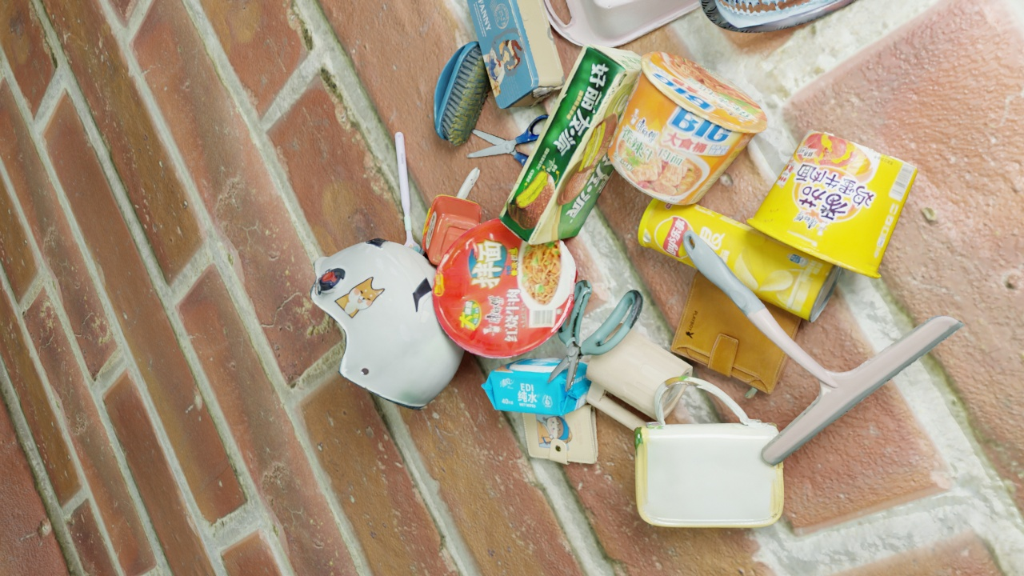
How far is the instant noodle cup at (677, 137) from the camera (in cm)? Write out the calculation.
Edges: (644, 55), (762, 130)
Physical span ≈ 15.4 cm
Span in pixels = sqrt((762 - 644)^2 + (130 - 55)^2) = 140 px
Focal length ≈ 730 px
Depth = focal length * physical span / span in pixels = 730 * 15.4 / 140 = 80.3 cm
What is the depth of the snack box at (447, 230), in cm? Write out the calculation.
Edges: (479, 204), (426, 257)
Physical span ≈ 10.5 cm
Span in pixels = sqrt((479 - 426)^2 + (257 - 204)^2) = 75 px
Depth = focal length * physical span / span in pixels = 730 * 10.5 / 75 = 102.2 cm
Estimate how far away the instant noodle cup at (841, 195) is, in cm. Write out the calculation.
Edges: (777, 177), (896, 222)
Physical span ≈ 12.6 cm
Span in pixels = sqrt((896 - 777)^2 + (222 - 177)^2) = 127 px
Depth = focal length * physical span / span in pixels = 730 * 12.6 / 127 = 72.4 cm
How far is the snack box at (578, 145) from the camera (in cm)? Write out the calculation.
Edges: (626, 50), (530, 244)
Physical span ≈ 26.2 cm
Span in pixels = sqrt((626 - 530)^2 + (244 - 50)^2) = 216 px
Depth = focal length * physical span / span in pixels = 730 * 26.2 / 216 = 88.5 cm
